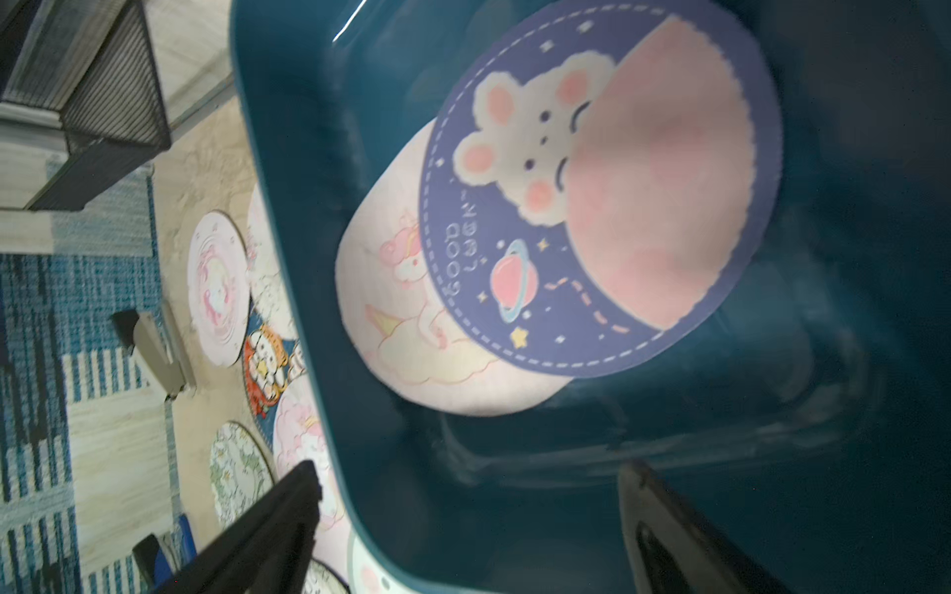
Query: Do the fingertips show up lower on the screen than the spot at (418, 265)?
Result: Yes.
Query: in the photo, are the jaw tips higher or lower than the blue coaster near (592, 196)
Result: The jaw tips are lower in the photo.
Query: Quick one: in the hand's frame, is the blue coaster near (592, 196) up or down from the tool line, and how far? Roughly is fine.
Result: Go 2 in up.
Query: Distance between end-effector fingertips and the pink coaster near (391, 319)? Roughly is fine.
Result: Looks like 6 in.
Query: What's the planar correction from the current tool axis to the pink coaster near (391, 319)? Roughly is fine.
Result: It's 2 in left and 1 in down.
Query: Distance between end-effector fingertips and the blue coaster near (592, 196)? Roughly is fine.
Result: Looks like 5 in.
